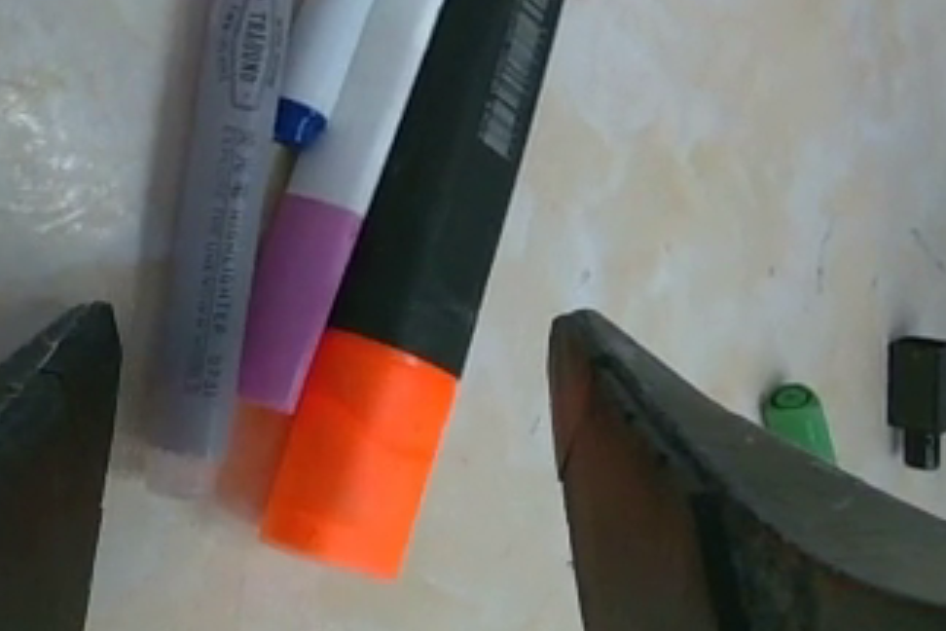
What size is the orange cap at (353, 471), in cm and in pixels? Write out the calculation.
Actual size ≈ 3.1 cm
Opposite edges: (326, 558), (392, 349)
Apparent size = √((392 - 326)² + (558 - 349)²) = 219 px
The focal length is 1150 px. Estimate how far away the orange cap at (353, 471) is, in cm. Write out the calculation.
Depth = focal length · actual size / apparent size = 1150 · 3.1 / 219 = 16.3 cm
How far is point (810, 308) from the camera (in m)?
0.27
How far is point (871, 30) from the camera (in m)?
0.28
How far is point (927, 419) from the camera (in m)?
0.29
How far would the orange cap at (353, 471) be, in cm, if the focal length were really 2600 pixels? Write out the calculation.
Depth = focal length · actual size / apparent size = 2600 · 3.1 / 219 = 36.8 cm
